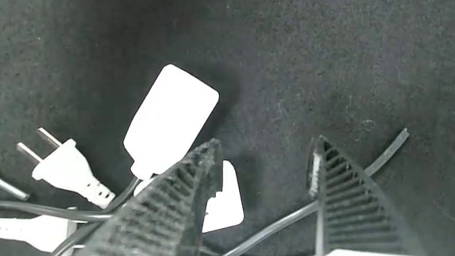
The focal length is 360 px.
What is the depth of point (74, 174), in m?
0.18
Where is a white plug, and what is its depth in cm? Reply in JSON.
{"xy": [44, 231], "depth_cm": 18.1}
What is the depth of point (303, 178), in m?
0.19
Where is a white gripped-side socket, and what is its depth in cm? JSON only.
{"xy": [175, 110], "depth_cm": 17.6}
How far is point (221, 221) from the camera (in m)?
0.18
